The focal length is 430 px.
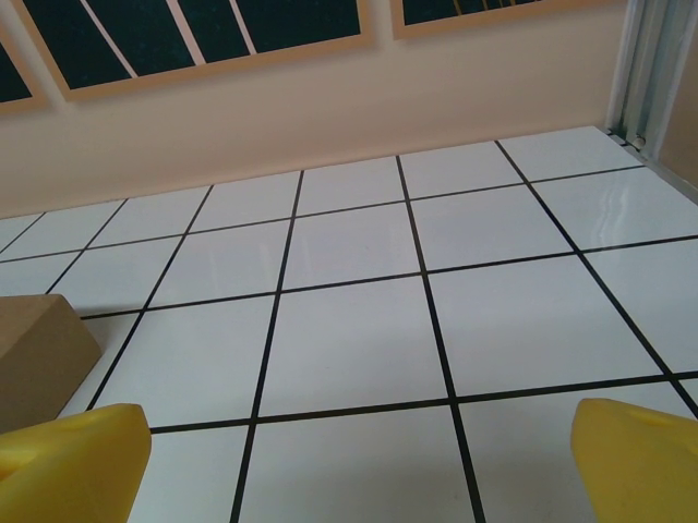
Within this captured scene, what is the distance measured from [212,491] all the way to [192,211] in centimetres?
29.2

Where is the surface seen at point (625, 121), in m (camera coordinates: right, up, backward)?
(0.286, 0.150, -0.441)

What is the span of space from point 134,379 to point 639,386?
0.267 metres

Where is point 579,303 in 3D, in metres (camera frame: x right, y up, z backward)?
(0.131, -0.021, -0.242)

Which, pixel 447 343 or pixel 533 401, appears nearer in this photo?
pixel 533 401

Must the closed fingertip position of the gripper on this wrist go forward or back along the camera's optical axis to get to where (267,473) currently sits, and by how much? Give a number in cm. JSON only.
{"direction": "forward", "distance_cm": 10.0}

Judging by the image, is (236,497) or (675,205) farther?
(675,205)

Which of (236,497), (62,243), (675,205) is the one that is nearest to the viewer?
(236,497)

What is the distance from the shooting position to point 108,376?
259 millimetres

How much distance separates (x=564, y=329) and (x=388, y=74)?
0.318 metres

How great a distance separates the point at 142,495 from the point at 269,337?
0.337ft

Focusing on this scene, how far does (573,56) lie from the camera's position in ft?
1.398

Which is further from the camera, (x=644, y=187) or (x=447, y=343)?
(x=644, y=187)

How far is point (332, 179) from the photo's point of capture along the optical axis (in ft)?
1.391

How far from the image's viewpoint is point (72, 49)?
0.424m

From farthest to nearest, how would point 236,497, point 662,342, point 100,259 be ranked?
point 100,259
point 662,342
point 236,497

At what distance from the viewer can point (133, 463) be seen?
0.089 m

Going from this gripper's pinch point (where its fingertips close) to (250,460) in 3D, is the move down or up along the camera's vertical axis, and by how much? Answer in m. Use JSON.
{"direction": "down", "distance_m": 0.056}

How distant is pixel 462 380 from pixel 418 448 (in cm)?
4.3

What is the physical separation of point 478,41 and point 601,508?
0.435 meters

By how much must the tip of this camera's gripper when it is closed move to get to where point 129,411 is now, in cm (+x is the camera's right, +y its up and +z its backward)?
(-4.7, 0.4, 0.5)

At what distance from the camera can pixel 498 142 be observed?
428mm

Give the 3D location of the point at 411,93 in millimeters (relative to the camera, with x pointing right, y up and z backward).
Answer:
(66, 180, -447)

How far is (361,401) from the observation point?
0.215 m

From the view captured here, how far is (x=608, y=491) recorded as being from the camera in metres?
0.080

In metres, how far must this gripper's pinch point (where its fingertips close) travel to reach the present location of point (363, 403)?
0.126

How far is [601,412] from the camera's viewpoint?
82 mm
